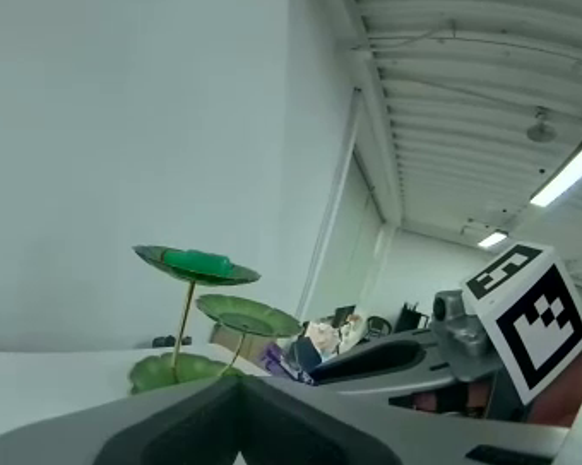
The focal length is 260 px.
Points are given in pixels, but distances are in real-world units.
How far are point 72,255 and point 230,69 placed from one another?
0.751m

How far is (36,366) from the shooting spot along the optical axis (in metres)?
0.271

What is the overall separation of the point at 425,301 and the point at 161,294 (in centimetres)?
536.6

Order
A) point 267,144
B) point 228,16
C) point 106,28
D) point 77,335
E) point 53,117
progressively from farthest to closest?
point 267,144, point 228,16, point 77,335, point 106,28, point 53,117

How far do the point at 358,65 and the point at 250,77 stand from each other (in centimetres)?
117.7

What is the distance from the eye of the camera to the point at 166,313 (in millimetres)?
744

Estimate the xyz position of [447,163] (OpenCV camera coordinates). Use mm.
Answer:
(1887, -828, 2953)

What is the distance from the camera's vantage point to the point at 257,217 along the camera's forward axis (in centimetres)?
109.9

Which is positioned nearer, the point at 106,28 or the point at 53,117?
the point at 53,117

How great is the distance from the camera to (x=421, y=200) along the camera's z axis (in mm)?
4327

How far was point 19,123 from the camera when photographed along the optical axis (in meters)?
0.310

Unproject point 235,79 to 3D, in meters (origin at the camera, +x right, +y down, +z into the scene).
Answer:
(-0.172, -0.531, 0.810)

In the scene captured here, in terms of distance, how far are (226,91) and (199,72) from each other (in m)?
0.129

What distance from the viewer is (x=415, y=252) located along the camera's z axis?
521.4 centimetres

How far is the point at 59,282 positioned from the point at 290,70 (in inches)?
47.29

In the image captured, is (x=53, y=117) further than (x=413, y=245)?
No

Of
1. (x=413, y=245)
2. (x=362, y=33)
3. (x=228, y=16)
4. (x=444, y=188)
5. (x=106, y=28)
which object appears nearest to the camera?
(x=106, y=28)

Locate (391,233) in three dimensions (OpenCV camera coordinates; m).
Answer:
(2.034, 0.006, 5.256)

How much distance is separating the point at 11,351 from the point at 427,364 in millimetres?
742

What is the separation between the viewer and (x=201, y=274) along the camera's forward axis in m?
0.294

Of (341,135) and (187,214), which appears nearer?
(187,214)

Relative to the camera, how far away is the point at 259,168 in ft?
3.401

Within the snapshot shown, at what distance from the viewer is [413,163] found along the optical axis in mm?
3266
